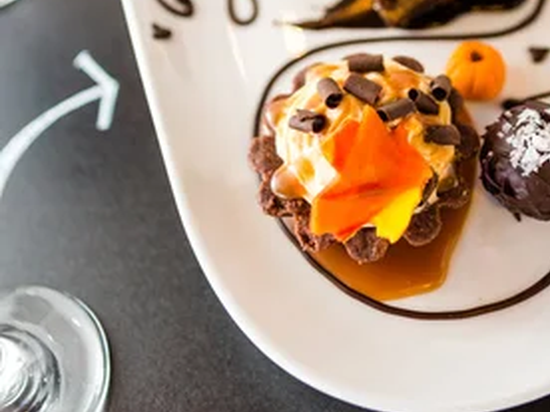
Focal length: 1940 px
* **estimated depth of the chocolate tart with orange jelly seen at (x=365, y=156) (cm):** 52.5
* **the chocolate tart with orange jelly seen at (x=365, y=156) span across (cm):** 6.1
